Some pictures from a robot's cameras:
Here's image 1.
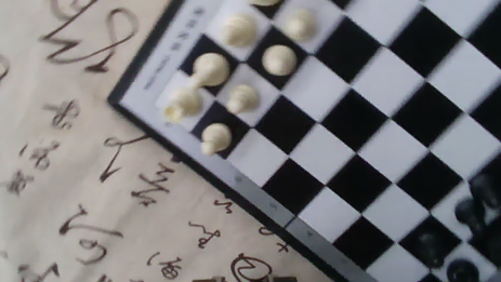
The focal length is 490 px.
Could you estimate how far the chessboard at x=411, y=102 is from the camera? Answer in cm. 21.9
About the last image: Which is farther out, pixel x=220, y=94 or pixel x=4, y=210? pixel x=4, y=210
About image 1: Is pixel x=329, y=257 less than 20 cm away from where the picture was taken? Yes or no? no
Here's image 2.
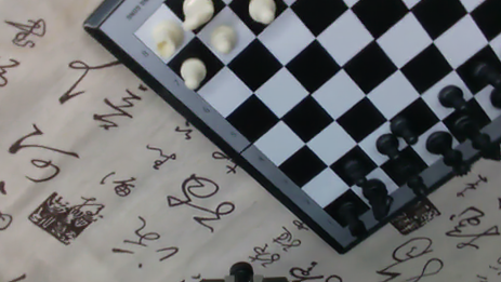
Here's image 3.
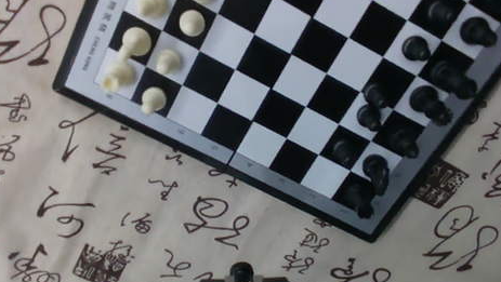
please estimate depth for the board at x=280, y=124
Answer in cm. 28.6
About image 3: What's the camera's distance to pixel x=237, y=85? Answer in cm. 27.7
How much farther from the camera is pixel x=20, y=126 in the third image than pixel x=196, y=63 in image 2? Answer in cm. 4.8
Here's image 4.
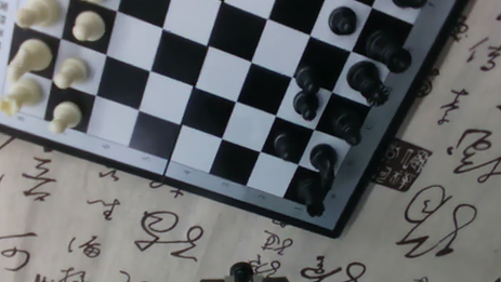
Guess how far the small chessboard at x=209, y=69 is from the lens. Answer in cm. 24.7
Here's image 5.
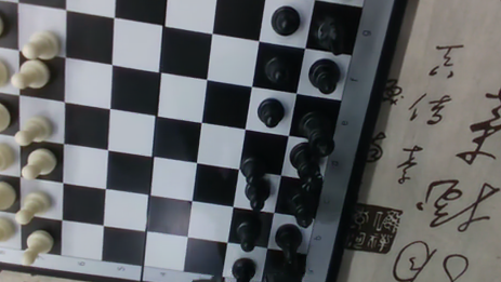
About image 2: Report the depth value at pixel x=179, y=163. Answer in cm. 30.5
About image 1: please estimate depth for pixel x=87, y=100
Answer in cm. 25.8
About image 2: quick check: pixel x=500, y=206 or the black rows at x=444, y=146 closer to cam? black rows at x=444, y=146
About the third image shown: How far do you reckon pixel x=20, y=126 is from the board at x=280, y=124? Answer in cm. 16.0
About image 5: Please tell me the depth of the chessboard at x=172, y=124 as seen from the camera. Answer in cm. 24.7
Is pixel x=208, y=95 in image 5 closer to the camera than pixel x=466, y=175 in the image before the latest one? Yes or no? yes
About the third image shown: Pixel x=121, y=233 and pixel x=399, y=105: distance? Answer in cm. 19.9
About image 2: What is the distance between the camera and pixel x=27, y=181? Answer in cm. 30.2
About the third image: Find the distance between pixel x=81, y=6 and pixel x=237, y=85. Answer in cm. 9.7
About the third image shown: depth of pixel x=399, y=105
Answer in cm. 28.0
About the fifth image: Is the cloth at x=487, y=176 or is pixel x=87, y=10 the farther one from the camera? cloth at x=487, y=176
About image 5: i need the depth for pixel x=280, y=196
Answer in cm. 25.9
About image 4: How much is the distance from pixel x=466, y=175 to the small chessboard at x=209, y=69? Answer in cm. 16.3
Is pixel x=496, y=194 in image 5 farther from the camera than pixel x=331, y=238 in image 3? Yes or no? no
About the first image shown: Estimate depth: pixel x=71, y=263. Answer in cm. 29.5
